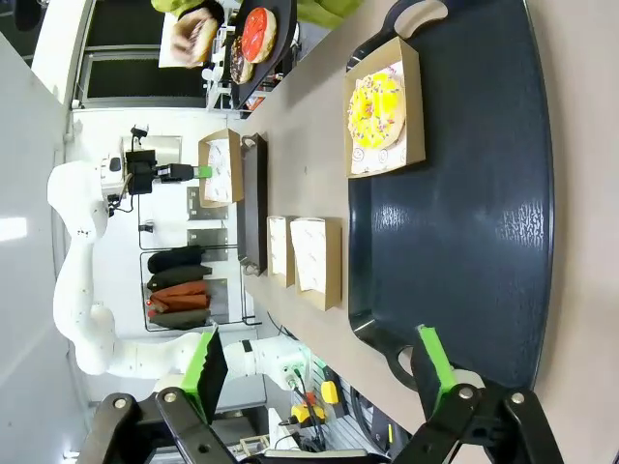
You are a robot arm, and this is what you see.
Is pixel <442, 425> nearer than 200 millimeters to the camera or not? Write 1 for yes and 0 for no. 1
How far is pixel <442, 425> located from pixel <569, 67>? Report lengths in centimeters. 26.7 centimeters or so.
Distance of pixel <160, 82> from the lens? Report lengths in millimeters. Close to 4329 millimeters.
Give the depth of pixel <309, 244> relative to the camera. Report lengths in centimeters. Around 62.4 centimeters.
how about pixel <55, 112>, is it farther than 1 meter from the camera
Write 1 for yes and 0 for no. 1
